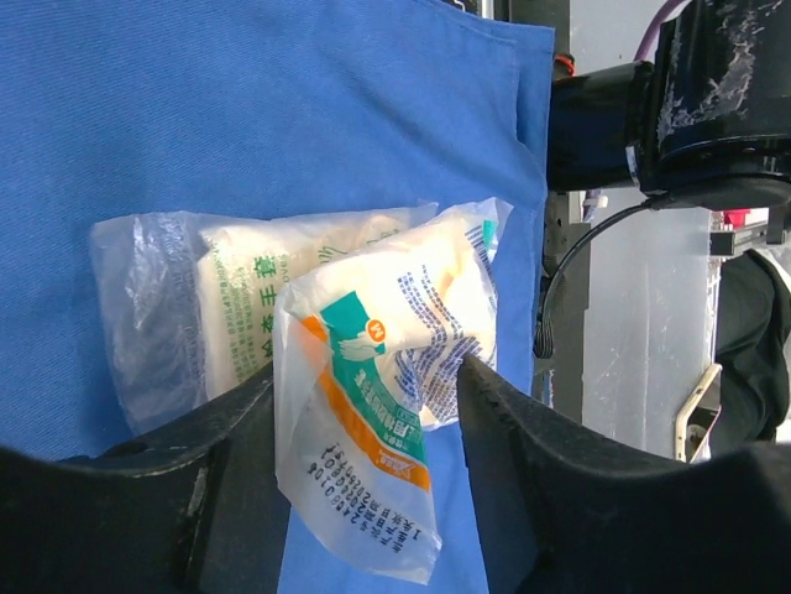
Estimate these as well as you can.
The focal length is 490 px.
In the photo, the cloth at (x=240, y=108) is found to the left of the gripper.
The photo places the cloth at (x=240, y=108) at a depth of 14.7 centimetres.
